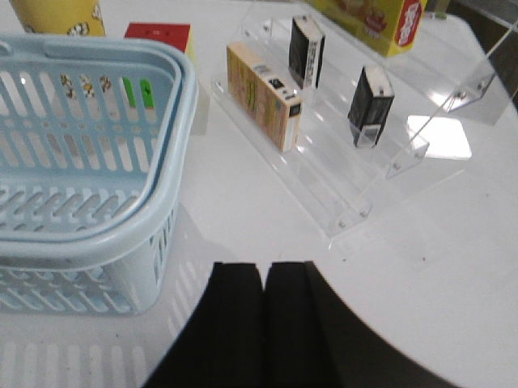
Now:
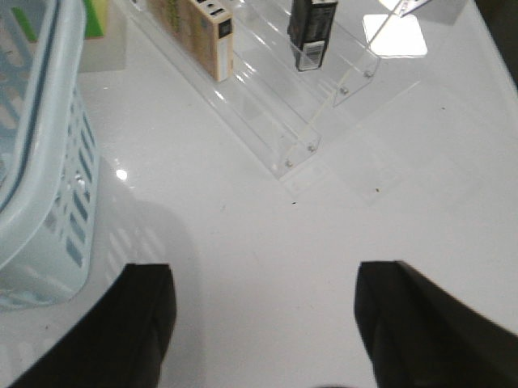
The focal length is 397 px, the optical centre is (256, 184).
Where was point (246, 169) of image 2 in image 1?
[301, 226]
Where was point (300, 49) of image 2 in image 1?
[359, 130]
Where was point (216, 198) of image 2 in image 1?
[273, 247]
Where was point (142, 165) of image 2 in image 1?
[213, 212]
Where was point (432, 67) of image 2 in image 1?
[476, 159]
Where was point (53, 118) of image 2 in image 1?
[178, 153]
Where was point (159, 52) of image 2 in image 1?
[236, 124]
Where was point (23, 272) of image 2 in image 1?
[124, 272]
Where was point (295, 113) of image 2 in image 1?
[348, 184]
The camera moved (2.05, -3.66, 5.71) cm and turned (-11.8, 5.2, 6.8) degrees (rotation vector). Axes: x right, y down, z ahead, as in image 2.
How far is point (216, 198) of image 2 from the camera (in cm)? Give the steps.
Same point in image 1: (273, 247)
Lens distortion: small
With the camera's turn undone = (273, 247) rotated by (11.8, -5.2, -6.8) degrees = (239, 165)
Shift in y = 165 - 198 = -33 px
Pixels from centre = 165 - 184 = -19 px
Depth = (focal length * move down - pixels from centre * move ahead) / shift = (397 * (-3.66) - (-19) * 5.71) / (-33) = (-1453.02 - (-108.49)) / (-33) = -1344.53 / (-33) = 40.7 cm
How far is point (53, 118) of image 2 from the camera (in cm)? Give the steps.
Same point in image 1: (178, 153)
Lens distortion: small
With the camera's turn undone = (178, 153) rotated by (11.8, -5.2, -6.8) degrees = (128, 79)
Shift in x = 128 - 53 = 75 px
Pixels from centre = 128 - 256 = -128 px
Depth = (focal length * move right - pixels from centre * move ahead) / shift = (397 * 2.05 - (-128) * 5.71) / 75 = (813.85 - (-730.88)) / 75 = 1544.73 / 75 = 20.6 cm
